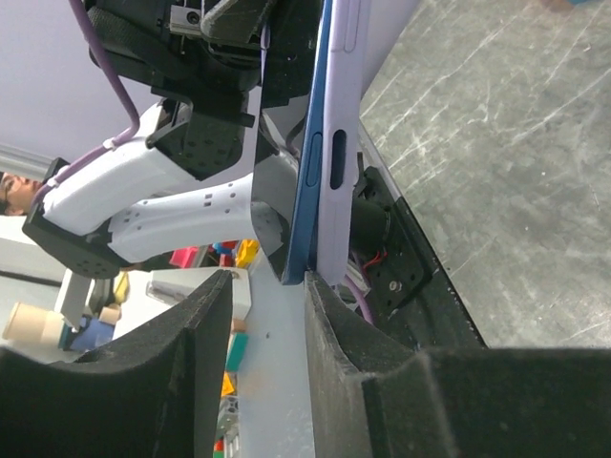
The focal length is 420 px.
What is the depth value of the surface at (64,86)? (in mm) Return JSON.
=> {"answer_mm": 584}
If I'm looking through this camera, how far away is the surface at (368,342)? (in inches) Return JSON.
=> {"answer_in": 3.3}
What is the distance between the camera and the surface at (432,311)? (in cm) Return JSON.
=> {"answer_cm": 39.0}
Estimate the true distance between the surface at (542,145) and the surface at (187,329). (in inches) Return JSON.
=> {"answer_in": 13.4}
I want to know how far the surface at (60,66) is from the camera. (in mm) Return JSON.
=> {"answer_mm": 566}
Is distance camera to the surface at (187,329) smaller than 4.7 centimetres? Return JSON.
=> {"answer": false}
